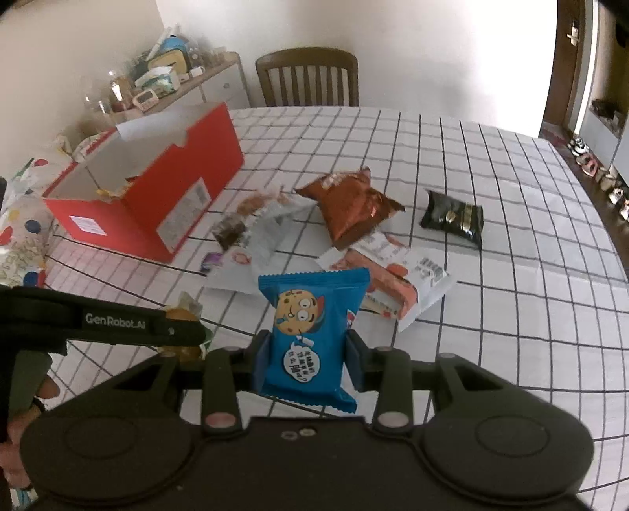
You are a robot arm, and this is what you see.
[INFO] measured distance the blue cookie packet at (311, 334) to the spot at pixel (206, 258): 8.1 in.
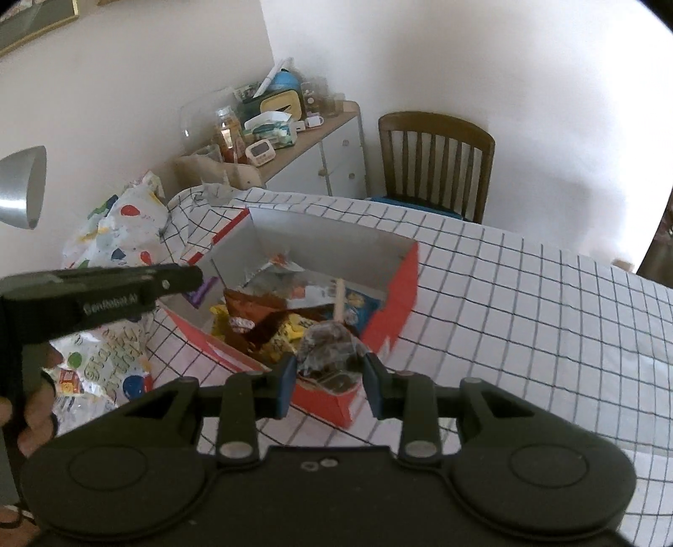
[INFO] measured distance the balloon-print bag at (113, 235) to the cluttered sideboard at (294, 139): 22.8 in.
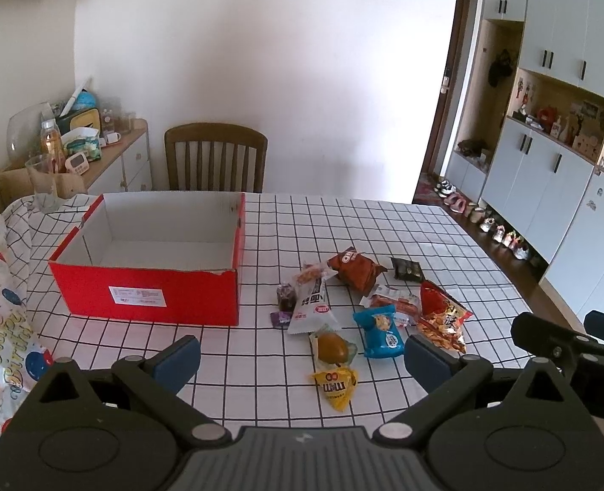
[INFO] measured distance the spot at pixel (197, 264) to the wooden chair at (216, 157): 33.8 in.
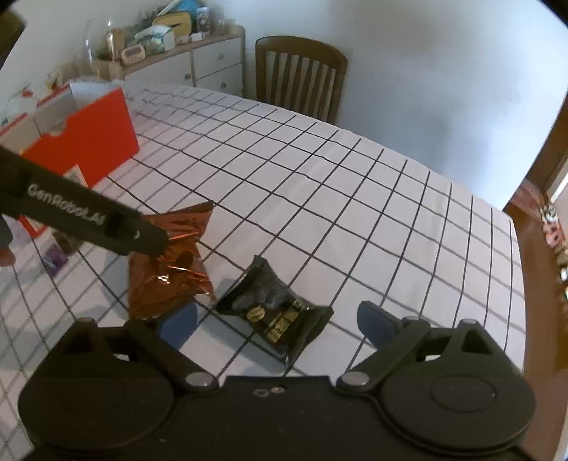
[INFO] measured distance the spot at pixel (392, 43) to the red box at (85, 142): 36.0 in.
